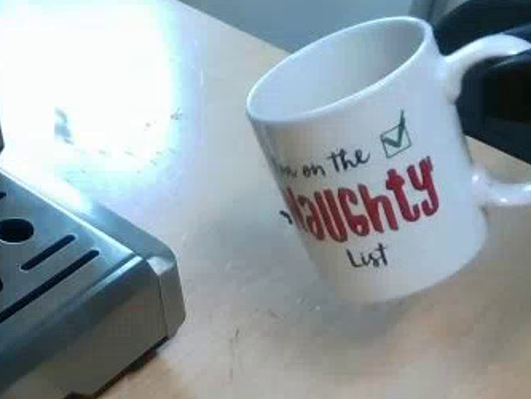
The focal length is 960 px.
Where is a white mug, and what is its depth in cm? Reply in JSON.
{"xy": [356, 123], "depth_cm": 37.1}
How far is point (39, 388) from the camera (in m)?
0.418
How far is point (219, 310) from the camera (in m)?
0.519
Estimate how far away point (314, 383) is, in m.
0.486
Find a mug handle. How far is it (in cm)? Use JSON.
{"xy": [491, 190], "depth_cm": 41.1}
